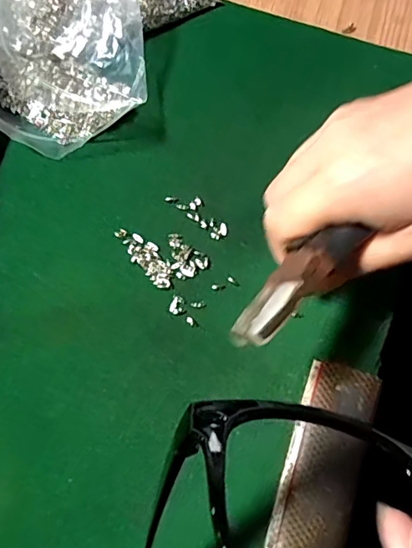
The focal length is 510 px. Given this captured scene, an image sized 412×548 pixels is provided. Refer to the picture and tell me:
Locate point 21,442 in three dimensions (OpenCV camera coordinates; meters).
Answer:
(-0.088, 0.079, 0.246)

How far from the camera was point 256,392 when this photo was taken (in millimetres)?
255

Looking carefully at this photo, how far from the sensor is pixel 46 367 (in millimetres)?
256

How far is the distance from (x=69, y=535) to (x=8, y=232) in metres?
0.151

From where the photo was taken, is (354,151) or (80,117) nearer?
(354,151)

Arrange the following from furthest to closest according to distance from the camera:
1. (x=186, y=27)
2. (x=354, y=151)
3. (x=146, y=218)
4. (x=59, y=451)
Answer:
(x=186, y=27), (x=146, y=218), (x=59, y=451), (x=354, y=151)

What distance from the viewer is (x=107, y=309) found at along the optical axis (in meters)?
0.265

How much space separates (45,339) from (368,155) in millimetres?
176

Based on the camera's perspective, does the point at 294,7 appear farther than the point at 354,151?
Yes

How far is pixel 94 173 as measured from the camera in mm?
283

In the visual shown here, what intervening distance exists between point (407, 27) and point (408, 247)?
196mm

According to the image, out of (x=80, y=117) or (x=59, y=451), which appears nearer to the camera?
(x=59, y=451)

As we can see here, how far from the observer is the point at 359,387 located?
9.98 inches

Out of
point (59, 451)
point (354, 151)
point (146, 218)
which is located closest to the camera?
point (354, 151)

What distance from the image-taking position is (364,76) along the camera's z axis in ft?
0.995

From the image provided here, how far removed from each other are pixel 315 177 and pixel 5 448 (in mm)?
188

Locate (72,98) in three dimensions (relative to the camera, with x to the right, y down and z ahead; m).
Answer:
(-0.077, -0.101, 0.285)

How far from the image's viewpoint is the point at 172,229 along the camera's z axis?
0.902 ft

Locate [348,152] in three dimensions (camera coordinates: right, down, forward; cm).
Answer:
(5.4, -4.6, 19.2)

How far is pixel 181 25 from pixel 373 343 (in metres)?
0.220

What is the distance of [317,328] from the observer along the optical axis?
0.263 m

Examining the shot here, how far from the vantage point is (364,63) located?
0.310m

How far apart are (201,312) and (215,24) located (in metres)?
0.182
